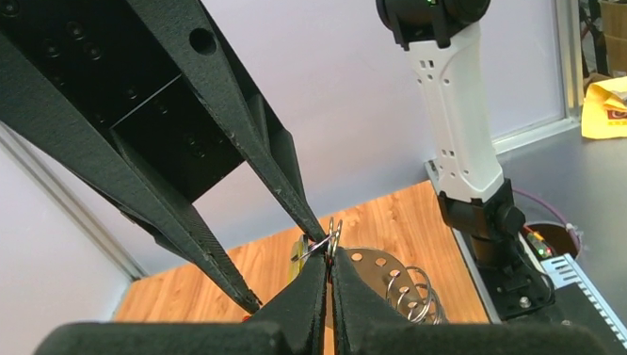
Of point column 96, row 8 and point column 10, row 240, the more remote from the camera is point column 10, row 240.
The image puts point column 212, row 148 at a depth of 18.3 cm.
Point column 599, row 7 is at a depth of 159.8 cm.
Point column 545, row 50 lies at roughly 71.1 cm from the camera.
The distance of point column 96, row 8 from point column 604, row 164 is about 72.8 cm.
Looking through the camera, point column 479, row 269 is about 55.4 cm away.
